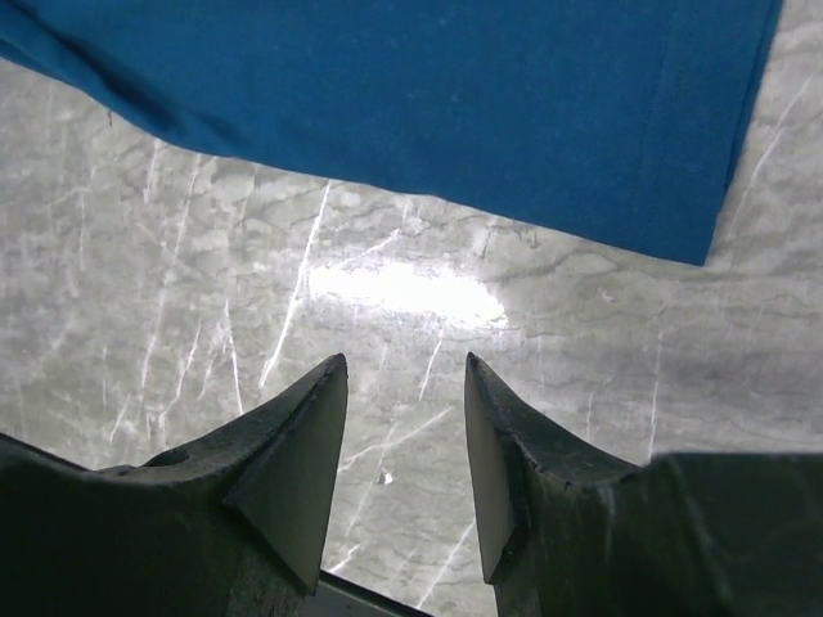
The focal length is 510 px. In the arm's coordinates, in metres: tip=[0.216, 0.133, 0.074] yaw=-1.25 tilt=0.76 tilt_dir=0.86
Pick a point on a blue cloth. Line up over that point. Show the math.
Blue cloth: at (589, 118)
Going straight down, the gripper lands at: (480, 316)
Offset right in the picture ≈ 0.038 m
Offset up in the picture ≈ 0.075 m
Picture right, in the arm's axes = (cos(yaw), sin(yaw)) = (cos(-1.25), sin(-1.25)) = (0.315, -0.949)
Picture up, in the arm's axes = (-sin(yaw), cos(yaw)) = (0.949, 0.315)
Move = offset right · picture right + offset up · picture up = 0.038 · (0.315, -0.949) + 0.075 · (0.949, 0.315) = (0.083, -0.012) m
Goal = tip + move = (0.216, 0.133) + (0.083, -0.012) = (0.299, 0.121) m
Length of the move = √(0.083² + (-0.012)²) = 0.084 m
Lined up before moving (within 0.02 m)? 0.084 ≥ 0.02, so no
